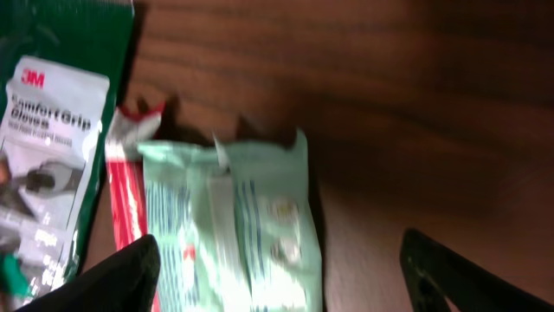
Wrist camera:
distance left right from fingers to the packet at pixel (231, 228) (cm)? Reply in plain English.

1.7 cm left to line up with the packet at pixel (231, 228).

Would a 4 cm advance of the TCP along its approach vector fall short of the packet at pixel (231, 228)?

no

